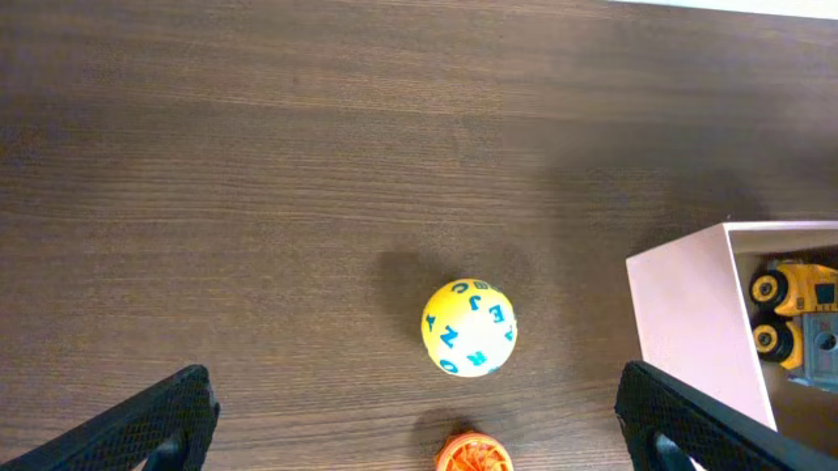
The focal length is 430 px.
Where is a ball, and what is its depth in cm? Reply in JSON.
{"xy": [469, 326], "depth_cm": 27.0}
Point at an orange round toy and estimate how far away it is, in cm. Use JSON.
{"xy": [473, 450], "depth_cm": 28.8}
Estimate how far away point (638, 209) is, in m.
0.38
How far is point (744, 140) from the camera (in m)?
0.42
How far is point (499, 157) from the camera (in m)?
0.38
